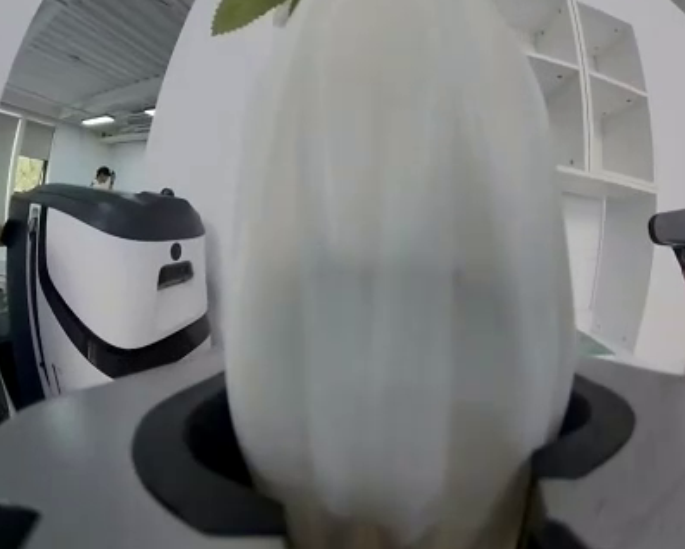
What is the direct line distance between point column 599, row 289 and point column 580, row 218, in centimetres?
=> The distance is about 27.3 cm.
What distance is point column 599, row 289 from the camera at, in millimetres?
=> Point column 599, row 289 sits about 681 mm away.
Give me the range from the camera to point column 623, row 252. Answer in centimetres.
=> It's roughly 56.5 cm from the lens.
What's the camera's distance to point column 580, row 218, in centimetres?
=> Roughly 67.8 cm from the viewpoint.
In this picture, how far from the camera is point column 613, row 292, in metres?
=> The depth is 0.614 m.
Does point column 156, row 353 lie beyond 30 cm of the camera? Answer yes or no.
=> Yes.
